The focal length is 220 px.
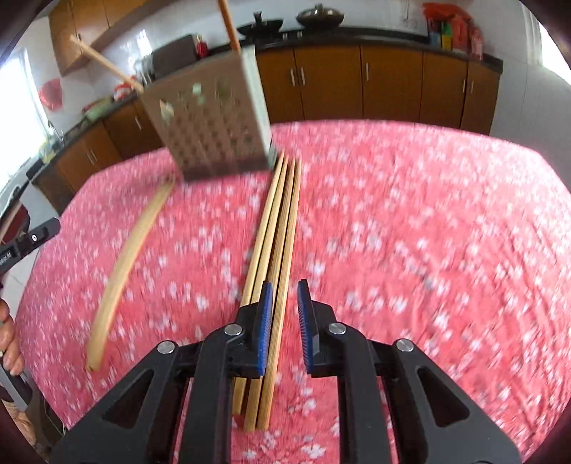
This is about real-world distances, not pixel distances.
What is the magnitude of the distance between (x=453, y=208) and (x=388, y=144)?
5.20 inches

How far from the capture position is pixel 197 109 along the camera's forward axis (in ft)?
0.625

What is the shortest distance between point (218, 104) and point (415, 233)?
0.222 metres

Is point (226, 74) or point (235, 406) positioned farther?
point (226, 74)

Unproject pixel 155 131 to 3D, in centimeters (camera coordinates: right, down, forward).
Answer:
(-93.6, -72.1, 126.7)

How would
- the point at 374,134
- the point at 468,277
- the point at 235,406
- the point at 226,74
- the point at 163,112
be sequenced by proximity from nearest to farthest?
the point at 235,406 < the point at 468,277 < the point at 226,74 < the point at 163,112 < the point at 374,134

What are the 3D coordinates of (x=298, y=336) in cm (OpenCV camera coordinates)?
(0.9, 6.8, 13.2)

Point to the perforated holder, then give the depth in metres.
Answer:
(211,118), 0.201 metres

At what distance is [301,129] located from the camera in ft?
1.029

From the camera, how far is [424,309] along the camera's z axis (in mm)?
124

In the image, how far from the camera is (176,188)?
271mm

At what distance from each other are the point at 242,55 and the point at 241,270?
7.44 inches

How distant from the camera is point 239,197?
23.2cm

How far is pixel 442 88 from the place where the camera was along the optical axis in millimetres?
913

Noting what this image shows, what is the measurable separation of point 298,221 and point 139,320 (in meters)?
0.171

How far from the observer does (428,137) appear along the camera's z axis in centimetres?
26.9

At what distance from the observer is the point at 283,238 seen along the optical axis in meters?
0.181

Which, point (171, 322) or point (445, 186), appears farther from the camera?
point (445, 186)
